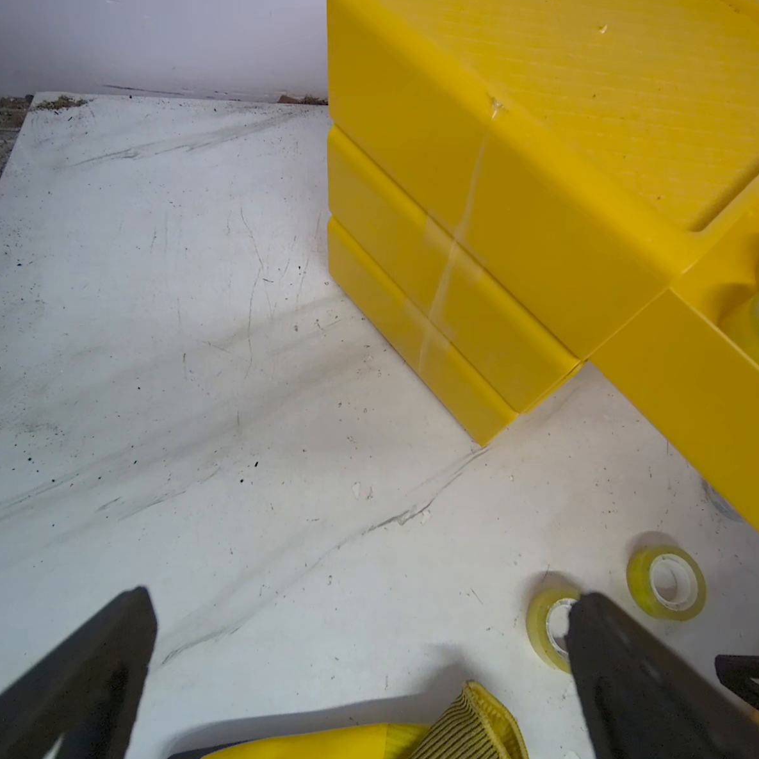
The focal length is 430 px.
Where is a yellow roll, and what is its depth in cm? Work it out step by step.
Pixel: (665, 574)
Opposite edges: (628, 583), (704, 583)
Size in the image = 704 - 628 = 76 px
Real size ~ 5.2 cm
Depth = focal length * real size / size in the image = 430 * 5.2 / 76 = 29.4 cm
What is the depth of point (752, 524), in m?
0.189
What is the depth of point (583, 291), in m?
0.187
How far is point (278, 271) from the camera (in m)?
0.408
